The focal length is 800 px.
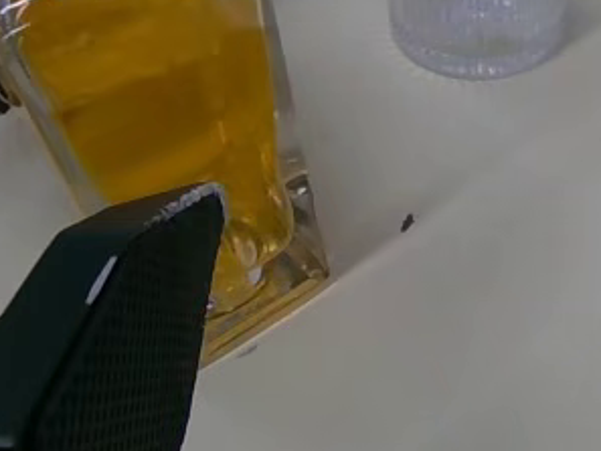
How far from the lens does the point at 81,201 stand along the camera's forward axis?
7.56 inches

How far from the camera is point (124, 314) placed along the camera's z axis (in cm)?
7.5

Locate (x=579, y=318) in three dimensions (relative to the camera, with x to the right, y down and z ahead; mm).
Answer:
(79, 26, 219)

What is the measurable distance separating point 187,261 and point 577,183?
18.8 cm

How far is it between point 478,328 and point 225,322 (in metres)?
0.072

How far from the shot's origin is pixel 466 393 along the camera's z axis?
0.211 meters

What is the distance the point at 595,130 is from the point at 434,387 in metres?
0.112

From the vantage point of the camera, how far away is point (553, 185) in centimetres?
25.0

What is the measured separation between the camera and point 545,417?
203 millimetres

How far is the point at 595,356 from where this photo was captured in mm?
210

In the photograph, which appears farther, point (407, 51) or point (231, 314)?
point (407, 51)

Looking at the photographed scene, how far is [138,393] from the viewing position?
7.8 cm

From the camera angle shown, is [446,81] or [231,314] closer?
[231,314]

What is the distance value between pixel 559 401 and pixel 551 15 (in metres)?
0.145

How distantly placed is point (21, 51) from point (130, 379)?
0.339 feet

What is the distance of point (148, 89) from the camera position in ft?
0.555

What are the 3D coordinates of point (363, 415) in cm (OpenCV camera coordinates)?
(1.7, 4.9, 21.2)

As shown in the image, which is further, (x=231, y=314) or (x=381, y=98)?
(x=381, y=98)

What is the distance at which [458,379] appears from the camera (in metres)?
0.214

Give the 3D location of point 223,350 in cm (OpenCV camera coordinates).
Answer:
(-2.0, 3.4, 23.1)

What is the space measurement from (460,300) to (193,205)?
150mm
